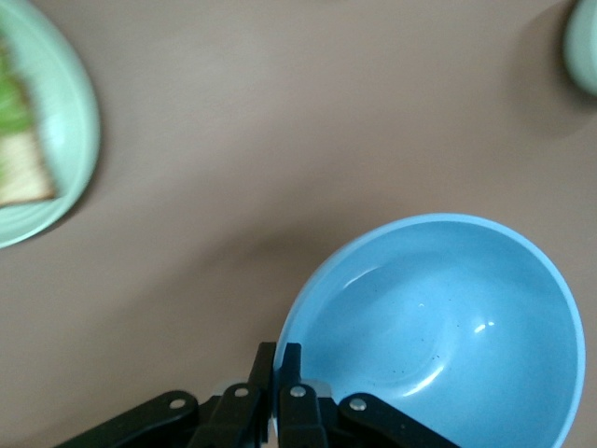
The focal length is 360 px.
In camera coordinates, pixel (394, 88) has a depth of 34.7cm.
In camera coordinates, pixel (388, 141) has a depth of 35.8cm.
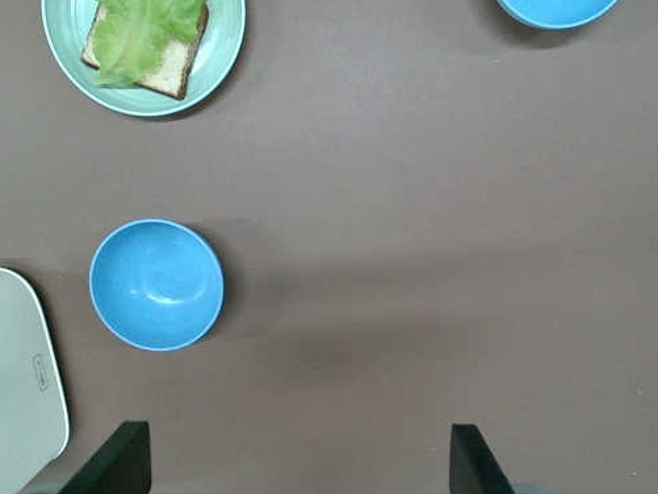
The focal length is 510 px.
In camera coordinates, pixel (399, 208) has a depth of 53.6cm.
In camera coordinates, pixel (403, 168) has a depth of 52.9cm.
